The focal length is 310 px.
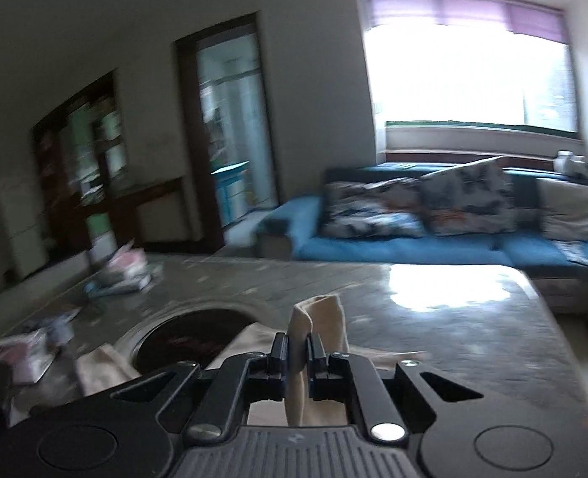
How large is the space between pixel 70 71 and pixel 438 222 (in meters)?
4.287

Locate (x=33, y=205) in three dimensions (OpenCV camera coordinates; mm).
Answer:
(-3784, -587, 3349)

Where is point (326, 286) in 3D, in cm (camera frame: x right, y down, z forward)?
(6.5, 9.4, 62.4)

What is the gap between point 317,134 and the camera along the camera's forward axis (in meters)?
2.227

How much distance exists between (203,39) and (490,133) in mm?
2630

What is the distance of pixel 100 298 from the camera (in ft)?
2.235

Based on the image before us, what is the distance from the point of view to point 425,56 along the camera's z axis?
233.1cm

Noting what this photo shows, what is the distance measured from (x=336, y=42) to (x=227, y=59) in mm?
2760

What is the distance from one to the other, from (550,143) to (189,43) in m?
3.372

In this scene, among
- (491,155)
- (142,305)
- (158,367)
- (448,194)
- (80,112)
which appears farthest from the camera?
(80,112)

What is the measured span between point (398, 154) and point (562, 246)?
139.1cm

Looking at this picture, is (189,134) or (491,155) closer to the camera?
(491,155)

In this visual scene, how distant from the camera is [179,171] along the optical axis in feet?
8.856

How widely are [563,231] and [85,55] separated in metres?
4.808

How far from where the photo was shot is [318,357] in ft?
0.357

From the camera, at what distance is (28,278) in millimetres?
3018

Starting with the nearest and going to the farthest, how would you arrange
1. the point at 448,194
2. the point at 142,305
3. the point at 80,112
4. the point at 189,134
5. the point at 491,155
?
the point at 142,305 < the point at 448,194 < the point at 491,155 < the point at 189,134 < the point at 80,112

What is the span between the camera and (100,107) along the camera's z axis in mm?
2896

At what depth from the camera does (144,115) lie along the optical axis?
103.05 inches

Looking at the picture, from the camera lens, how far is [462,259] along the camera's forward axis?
1.424 meters

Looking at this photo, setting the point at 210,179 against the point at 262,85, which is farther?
the point at 210,179

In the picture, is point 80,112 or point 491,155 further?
point 80,112

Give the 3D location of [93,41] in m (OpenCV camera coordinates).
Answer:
(-2.284, -2.341, 2.488)
